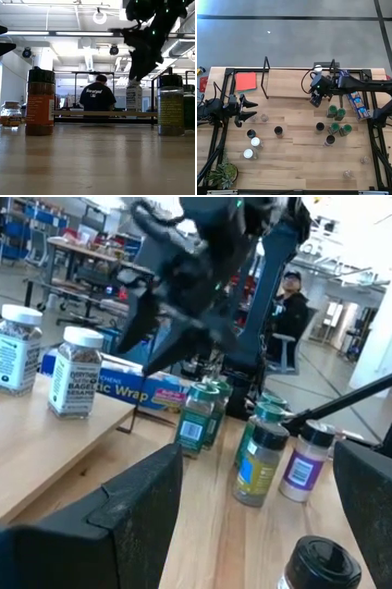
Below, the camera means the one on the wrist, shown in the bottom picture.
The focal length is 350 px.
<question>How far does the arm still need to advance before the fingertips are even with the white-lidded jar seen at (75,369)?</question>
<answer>31.7 centimeters</answer>
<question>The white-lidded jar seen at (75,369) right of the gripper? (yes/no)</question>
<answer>no</answer>
